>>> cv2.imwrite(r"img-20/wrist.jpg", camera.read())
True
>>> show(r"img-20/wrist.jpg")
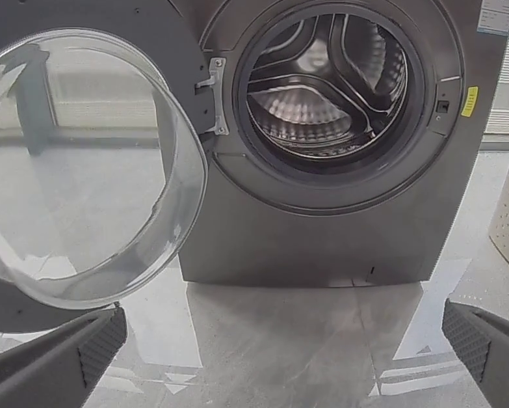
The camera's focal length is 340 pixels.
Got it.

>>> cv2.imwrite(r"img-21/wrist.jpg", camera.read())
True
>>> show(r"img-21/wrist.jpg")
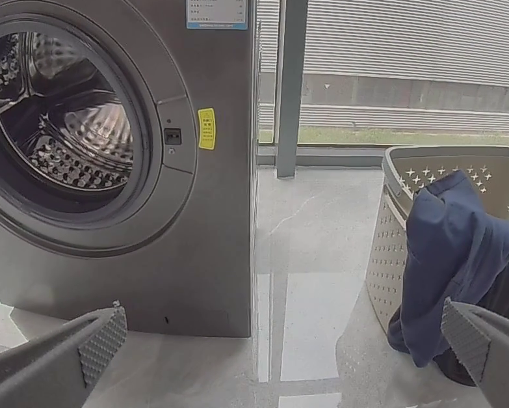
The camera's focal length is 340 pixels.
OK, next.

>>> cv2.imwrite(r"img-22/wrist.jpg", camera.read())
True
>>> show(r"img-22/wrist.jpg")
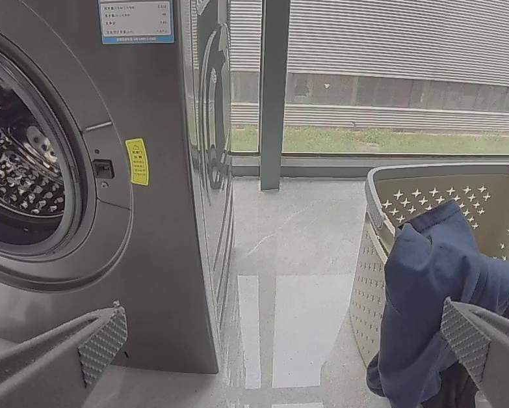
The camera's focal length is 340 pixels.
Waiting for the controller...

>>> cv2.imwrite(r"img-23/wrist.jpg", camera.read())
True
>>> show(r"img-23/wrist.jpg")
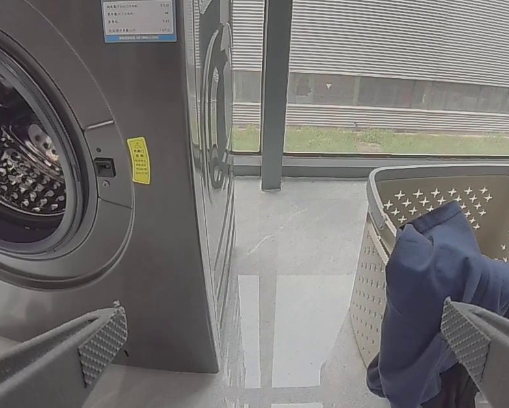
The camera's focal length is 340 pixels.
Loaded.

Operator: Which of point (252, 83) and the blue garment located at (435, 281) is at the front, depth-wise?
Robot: The blue garment located at (435, 281).
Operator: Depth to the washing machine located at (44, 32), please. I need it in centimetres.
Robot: Approx. 26.5 cm.
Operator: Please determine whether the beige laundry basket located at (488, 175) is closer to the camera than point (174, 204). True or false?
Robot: False.
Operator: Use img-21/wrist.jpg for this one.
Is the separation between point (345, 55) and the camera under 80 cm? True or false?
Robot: False.
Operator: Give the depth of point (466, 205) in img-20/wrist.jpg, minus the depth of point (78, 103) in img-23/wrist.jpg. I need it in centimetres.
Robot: 73.0 cm.
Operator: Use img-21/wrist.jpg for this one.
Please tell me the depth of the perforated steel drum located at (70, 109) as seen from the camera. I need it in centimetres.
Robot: Approx. 54.8 cm.
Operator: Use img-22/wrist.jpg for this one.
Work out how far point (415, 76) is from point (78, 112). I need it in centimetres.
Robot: Approx. 111.1 cm.
